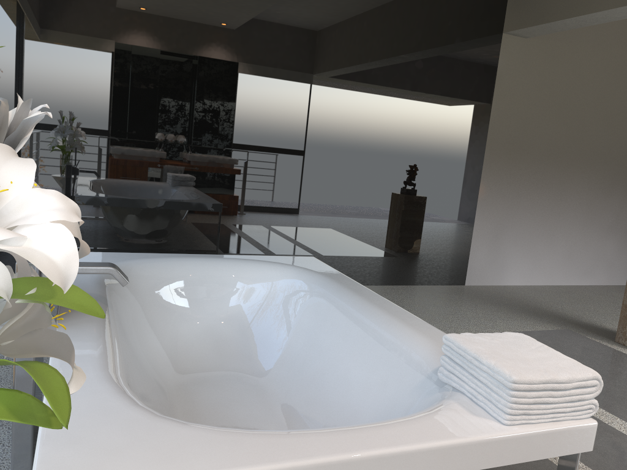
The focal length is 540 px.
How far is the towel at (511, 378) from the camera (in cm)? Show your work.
Opposite edges: (439, 376), (601, 377)
Real span: about 45.7 cm
Span in pixels = sqrt((601 - 439)^2 + (377 - 376)^2) = 162 px
Depth = focal length * real span / span in pixels = 540 * 45.7 / 162 = 152.3 cm
